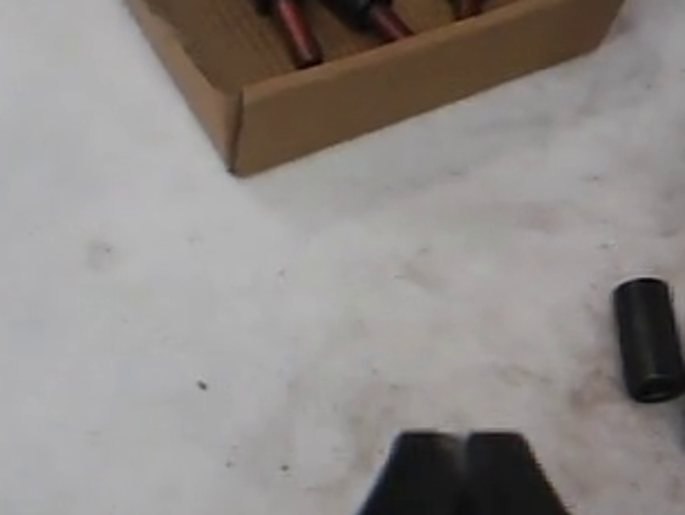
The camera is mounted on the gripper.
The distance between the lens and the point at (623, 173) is 37.2 centimetres.
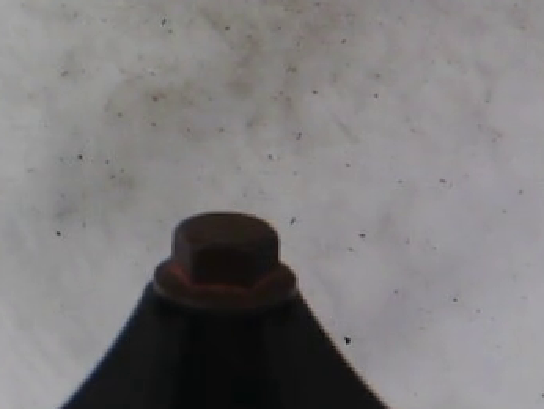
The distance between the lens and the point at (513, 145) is 26.0 centimetres.
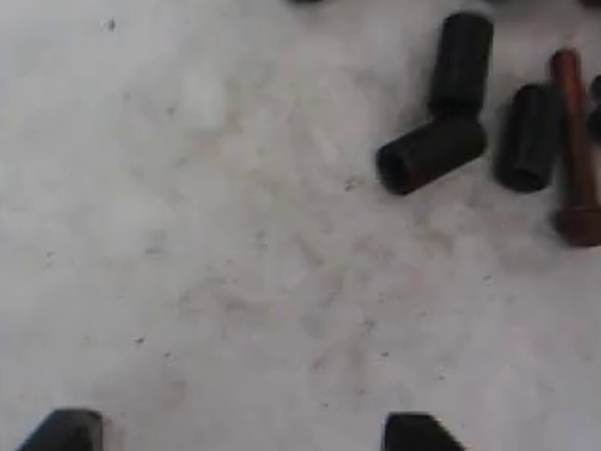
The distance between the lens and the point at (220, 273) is 28.0 centimetres.
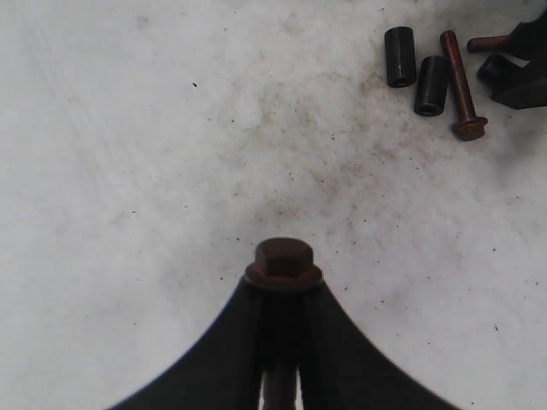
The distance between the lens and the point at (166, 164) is 25.4 centimetres.
